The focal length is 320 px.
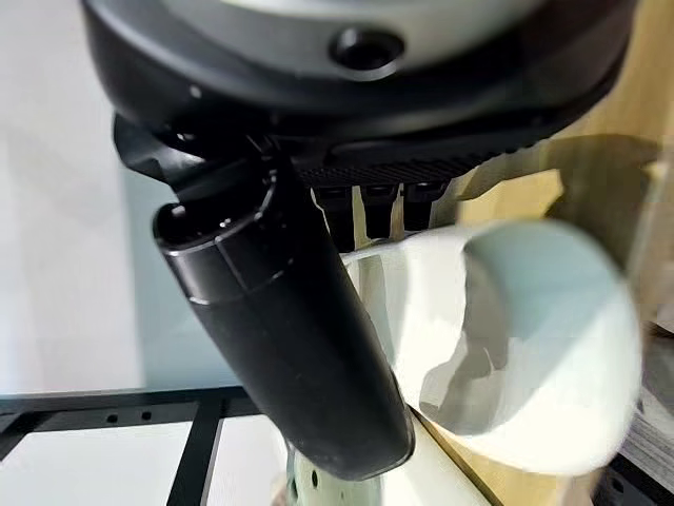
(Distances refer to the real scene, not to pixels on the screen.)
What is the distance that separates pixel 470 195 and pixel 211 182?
0.367 ft

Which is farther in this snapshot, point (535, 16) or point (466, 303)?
point (466, 303)

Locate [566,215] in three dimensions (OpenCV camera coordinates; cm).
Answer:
(7.0, -1.5, 9.5)

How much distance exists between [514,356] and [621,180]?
2.24 inches

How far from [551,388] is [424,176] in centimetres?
7.2

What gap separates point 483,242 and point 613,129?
0.143 feet

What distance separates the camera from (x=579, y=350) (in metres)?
0.085

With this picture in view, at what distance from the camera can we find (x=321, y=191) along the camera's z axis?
4.37 inches

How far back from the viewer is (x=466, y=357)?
121 millimetres

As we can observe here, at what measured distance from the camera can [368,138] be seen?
0.172 ft

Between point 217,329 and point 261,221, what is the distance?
0.074ft

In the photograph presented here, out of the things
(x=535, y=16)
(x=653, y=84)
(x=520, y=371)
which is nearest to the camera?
(x=535, y=16)

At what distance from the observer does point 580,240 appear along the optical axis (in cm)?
8.2

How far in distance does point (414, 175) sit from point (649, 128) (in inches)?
2.35

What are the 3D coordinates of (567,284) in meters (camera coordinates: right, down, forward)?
(0.063, 0.005, 0.085)

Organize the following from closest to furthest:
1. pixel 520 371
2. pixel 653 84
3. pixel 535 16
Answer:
pixel 535 16 → pixel 653 84 → pixel 520 371

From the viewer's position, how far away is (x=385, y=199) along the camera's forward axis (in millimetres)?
121

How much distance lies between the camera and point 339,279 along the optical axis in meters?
0.064

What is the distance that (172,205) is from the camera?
0.060 m

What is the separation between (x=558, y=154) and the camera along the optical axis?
0.097m

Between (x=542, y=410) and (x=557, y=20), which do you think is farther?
(x=542, y=410)

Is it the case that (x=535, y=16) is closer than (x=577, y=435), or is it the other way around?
(x=535, y=16)

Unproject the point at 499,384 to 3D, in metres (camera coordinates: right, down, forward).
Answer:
(0.054, 0.039, 0.104)
